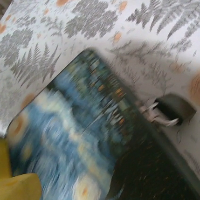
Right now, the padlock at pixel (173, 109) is 9.1cm from the gripper tips.
